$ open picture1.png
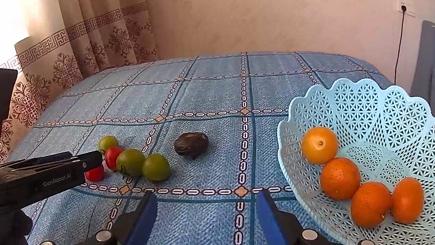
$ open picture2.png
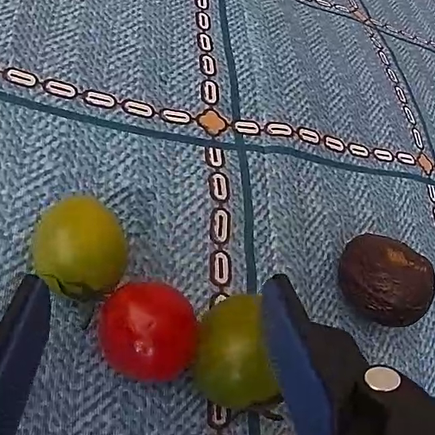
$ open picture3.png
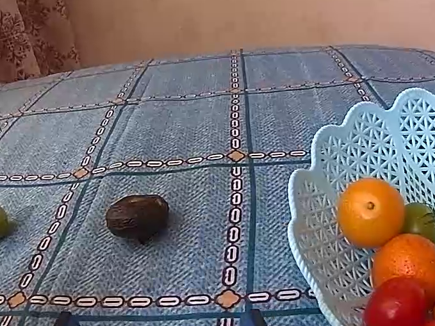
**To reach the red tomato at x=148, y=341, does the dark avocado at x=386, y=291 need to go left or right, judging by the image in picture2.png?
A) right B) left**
B)

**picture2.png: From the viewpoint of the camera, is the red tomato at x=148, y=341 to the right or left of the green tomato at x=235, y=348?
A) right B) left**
B)

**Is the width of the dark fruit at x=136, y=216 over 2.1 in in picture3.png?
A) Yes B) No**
B)

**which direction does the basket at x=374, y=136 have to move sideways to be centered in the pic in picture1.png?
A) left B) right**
A)

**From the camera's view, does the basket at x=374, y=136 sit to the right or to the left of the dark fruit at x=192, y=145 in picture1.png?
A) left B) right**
B)

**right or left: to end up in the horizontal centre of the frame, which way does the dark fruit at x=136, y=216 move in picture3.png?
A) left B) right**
B)

